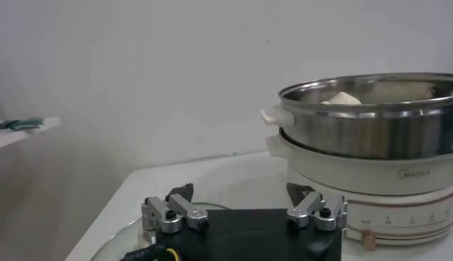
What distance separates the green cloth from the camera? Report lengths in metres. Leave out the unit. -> 0.494
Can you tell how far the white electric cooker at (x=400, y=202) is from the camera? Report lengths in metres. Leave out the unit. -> 0.312
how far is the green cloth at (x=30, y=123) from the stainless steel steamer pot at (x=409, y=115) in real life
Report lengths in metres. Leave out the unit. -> 0.675
